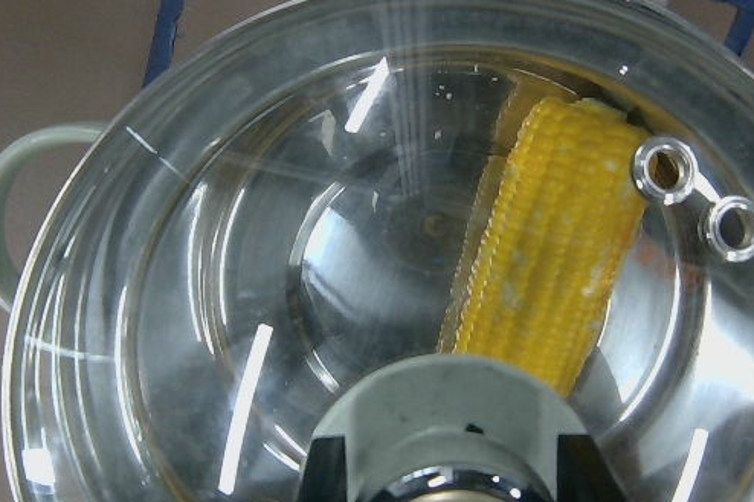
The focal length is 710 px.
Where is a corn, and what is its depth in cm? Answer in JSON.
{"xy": [567, 211], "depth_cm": 23.2}
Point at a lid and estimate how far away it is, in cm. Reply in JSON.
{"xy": [251, 246], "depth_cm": 27.5}
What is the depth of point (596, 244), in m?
0.23
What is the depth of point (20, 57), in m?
0.32
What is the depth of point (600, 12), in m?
0.18
